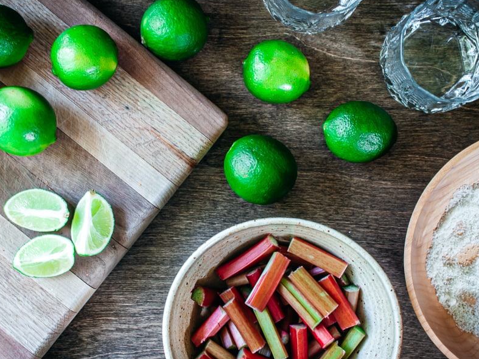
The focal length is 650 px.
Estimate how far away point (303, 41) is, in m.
0.50
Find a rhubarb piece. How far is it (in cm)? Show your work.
Location: (248, 257)
Edges: (218, 275), (276, 240)
Apparent span = sqrt((276 - 218)**2 + (275 - 240)**2) = 68 px
Physical span ~ 4.9 cm
Depth = focal length * physical span / apparent span = 650 * 4.9 / 68 = 46.8 cm
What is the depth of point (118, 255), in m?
0.48
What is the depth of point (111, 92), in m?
0.48
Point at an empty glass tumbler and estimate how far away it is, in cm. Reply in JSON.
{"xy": [447, 53], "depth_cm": 50.0}
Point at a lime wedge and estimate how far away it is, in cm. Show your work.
Location: (92, 224)
Edges: (88, 255), (95, 192)
Apparent span = sqrt((95 - 88)**2 + (255 - 192)**2) = 63 px
Physical span ~ 4.6 cm
Depth = focal length * physical span / apparent span = 650 * 4.6 / 63 = 47.5 cm
